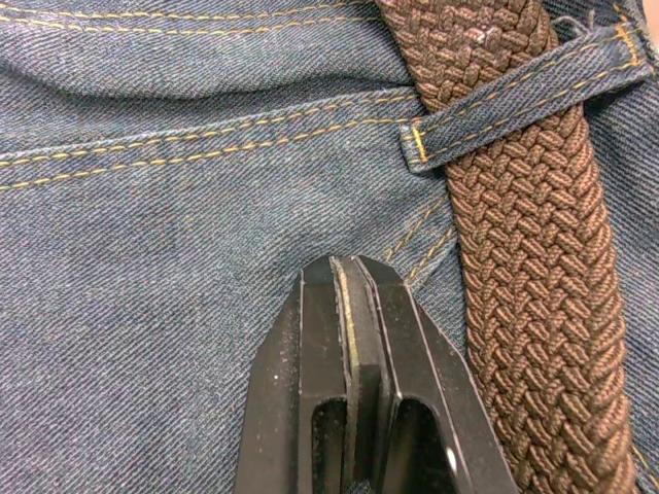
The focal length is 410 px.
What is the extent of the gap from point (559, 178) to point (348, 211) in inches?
1.85

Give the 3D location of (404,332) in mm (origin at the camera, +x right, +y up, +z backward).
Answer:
(12, -14, -66)

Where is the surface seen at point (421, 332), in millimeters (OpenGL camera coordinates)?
(15, -14, -66)

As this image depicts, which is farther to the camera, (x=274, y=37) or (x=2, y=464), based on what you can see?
(x=274, y=37)

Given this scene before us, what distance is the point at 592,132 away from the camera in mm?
94

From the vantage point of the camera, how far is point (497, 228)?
92 millimetres

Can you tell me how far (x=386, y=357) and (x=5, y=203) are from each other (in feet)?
0.289

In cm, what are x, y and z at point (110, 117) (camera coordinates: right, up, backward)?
(-5.2, 3.1, -9.4)

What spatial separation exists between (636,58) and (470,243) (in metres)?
0.053

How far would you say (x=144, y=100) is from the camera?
0.094 m

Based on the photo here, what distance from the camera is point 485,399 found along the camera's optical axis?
84 mm

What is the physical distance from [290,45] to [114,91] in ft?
0.140

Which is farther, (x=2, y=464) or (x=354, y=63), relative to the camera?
(x=354, y=63)

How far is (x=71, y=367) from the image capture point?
0.083 metres

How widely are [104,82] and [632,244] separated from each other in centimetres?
13.0

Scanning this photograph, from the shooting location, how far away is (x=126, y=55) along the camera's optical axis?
0.092 meters

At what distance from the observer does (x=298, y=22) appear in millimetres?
103

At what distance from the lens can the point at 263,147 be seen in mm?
97

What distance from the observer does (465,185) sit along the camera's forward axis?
0.096 m
